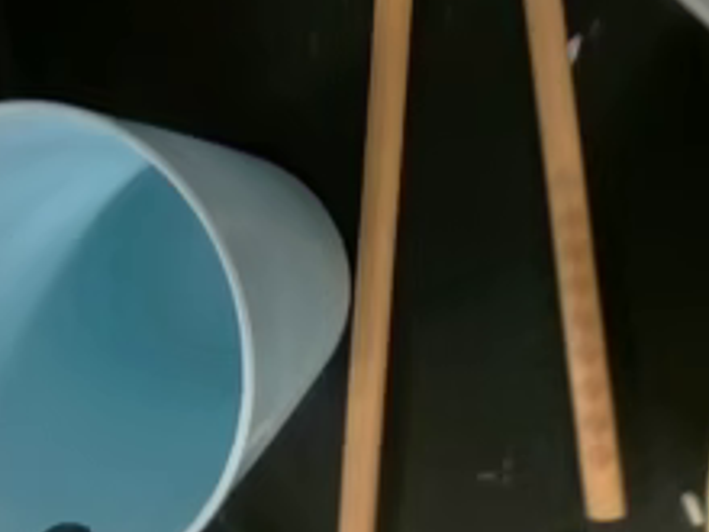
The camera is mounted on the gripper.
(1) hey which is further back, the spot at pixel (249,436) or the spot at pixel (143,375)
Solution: spot at pixel (143,375)
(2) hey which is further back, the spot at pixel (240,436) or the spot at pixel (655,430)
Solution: spot at pixel (655,430)
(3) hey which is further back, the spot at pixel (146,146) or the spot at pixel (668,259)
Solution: spot at pixel (668,259)
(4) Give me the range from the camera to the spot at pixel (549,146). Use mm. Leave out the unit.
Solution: 211
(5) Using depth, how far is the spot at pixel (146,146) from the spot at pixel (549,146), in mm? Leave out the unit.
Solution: 91
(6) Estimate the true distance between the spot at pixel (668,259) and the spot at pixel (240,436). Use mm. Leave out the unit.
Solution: 101
